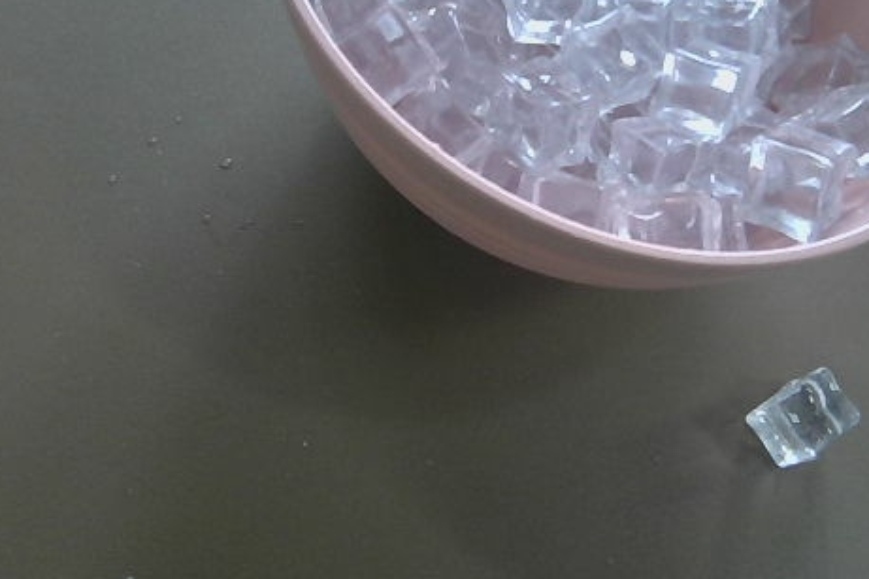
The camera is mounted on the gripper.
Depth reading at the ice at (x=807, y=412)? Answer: ~29.8 centimetres
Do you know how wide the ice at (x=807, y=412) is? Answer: ~2.5 centimetres
